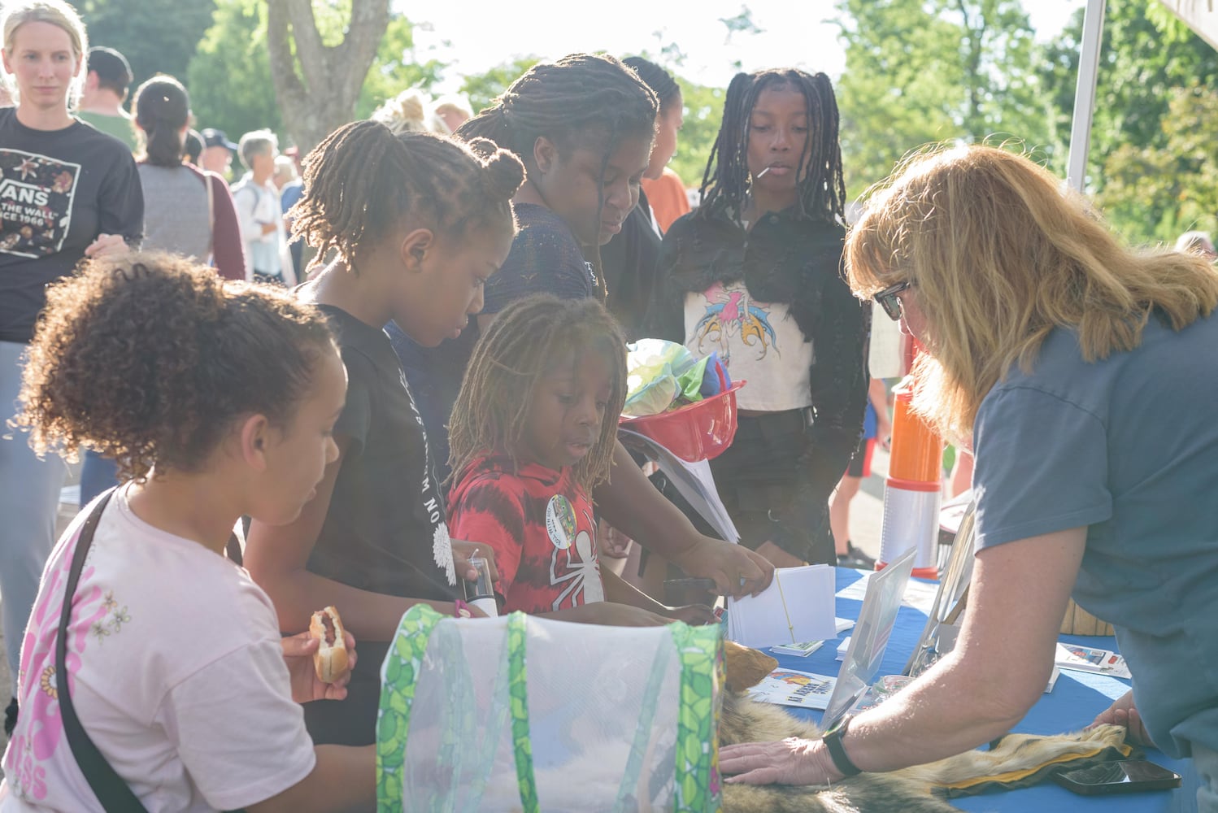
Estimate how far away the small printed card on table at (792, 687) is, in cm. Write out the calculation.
Edges: (749, 689), (829, 700)
Actual size ≈ 14.9 cm
Size in the image = √((829 - 749)² + (700 - 689)²) = 81 px
Focal length ≈ 1110 px
Depth = focal length × actual size / size in the image = 1110 × 14.9 / 81 = 204.2 cm
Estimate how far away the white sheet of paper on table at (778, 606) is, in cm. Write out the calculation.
Edges: (728, 606), (835, 606)
Actual size ≈ 21.2 cm
Size in the image = 835 - 728 = 107 px
Depth = focal length × actual size / size in the image = 1110 × 21.2 / 107 = 219.9 cm
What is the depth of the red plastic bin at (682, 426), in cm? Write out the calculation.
Edges: (620, 427), (745, 383)
Actual size ≈ 27.4 cm
Size in the image = √((745 - 620)² + (427 - 383)²) = 133 px
Depth = focal length × actual size / size in the image = 1110 × 27.4 / 133 = 228.7 cm
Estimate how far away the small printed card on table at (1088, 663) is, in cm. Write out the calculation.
Edges: (1055, 654), (1127, 666)
Actual size ≈ 15.3 cm
Size in the image = √((1127 - 1055)² + (666 - 654)²) = 73 px
Depth = focal length × actual size / size in the image = 1110 × 15.3 / 73 = 232.6 cm
